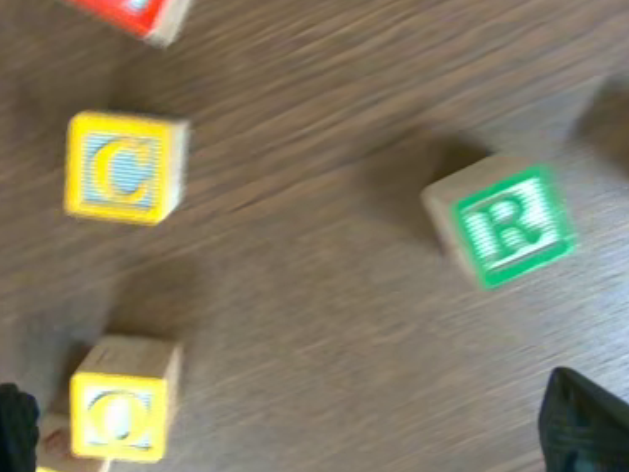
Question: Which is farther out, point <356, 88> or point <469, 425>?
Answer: point <469, 425>

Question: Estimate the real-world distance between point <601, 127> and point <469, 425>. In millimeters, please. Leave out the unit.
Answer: 120

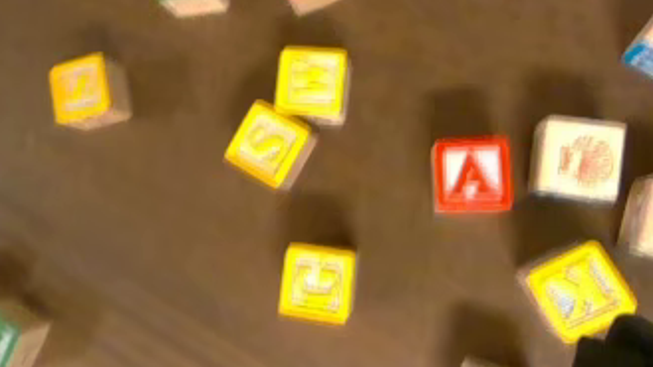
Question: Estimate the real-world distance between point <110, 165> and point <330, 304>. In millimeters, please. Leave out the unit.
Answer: 144

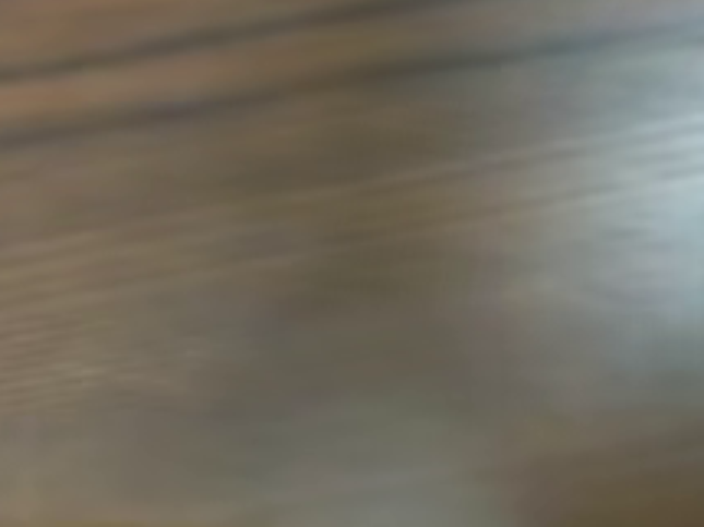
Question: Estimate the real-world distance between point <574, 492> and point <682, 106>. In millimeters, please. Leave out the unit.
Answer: 64

